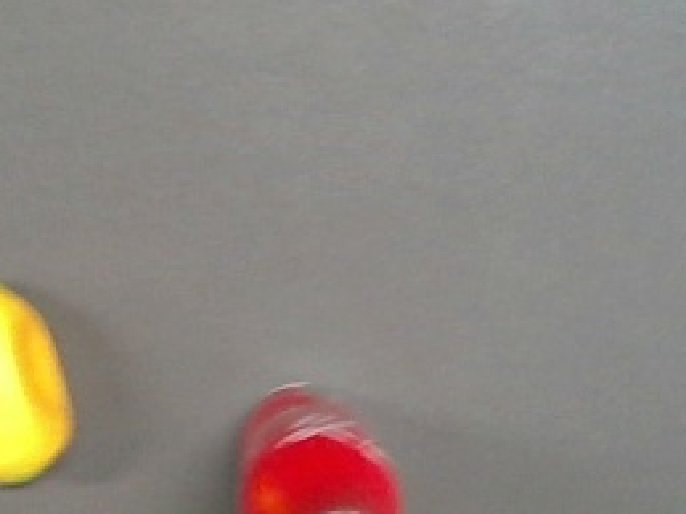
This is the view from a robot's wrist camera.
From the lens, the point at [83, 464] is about 41.8 centimetres away.
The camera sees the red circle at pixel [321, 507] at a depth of 27.8 centimetres.
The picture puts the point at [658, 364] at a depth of 45.2 centimetres.
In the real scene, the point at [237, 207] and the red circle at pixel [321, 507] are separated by 17.8 centimetres, point to point.
